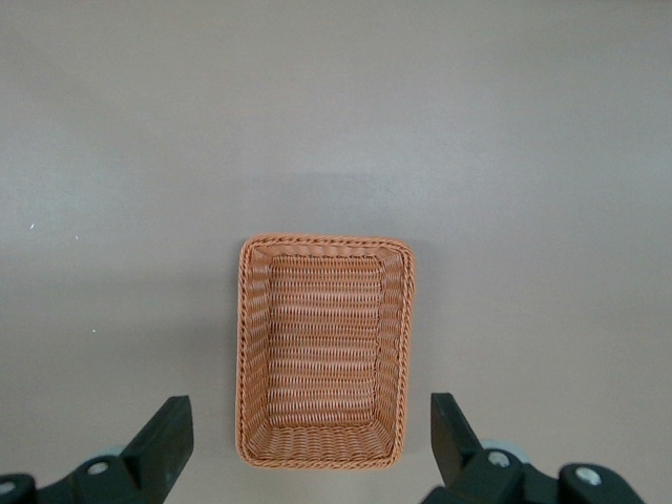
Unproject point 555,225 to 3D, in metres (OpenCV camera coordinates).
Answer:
(0.337, -0.044, 0.626)

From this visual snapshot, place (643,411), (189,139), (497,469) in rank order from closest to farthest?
(497,469), (189,139), (643,411)

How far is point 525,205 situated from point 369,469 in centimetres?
46.0

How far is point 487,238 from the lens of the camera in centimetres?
62.4

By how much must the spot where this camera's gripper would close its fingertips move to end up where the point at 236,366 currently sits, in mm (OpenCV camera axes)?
(-133, 100, 408)

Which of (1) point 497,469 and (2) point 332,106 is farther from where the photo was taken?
(2) point 332,106

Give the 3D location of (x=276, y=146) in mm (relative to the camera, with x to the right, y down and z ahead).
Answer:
(-92, -159, 602)

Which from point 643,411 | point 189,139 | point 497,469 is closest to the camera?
point 497,469

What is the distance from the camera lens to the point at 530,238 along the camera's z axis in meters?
0.626

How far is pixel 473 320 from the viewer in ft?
2.083

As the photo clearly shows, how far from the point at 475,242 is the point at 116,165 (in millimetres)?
551

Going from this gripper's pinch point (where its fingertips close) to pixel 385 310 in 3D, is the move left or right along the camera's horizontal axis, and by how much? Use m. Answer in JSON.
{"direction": "right", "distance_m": 0.082}

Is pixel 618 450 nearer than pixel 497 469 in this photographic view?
No

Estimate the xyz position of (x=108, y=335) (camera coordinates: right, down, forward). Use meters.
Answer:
(-0.352, 0.125, 0.618)

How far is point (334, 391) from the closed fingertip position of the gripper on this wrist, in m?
0.497

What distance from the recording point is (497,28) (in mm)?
597

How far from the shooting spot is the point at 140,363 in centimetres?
62.2

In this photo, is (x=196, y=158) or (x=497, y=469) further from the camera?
(x=196, y=158)

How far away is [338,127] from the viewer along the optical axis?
60.2 centimetres

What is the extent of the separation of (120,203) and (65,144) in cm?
11.5

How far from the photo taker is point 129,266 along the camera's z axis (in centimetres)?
61.1

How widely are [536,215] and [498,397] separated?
0.294m

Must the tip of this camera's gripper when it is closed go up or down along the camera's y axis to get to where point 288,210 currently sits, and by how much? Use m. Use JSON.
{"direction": "up", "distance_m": 0.124}

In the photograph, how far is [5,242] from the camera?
1.977 ft

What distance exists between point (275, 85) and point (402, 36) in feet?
0.657

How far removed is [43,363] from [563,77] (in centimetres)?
90.3

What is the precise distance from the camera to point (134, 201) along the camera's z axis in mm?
602
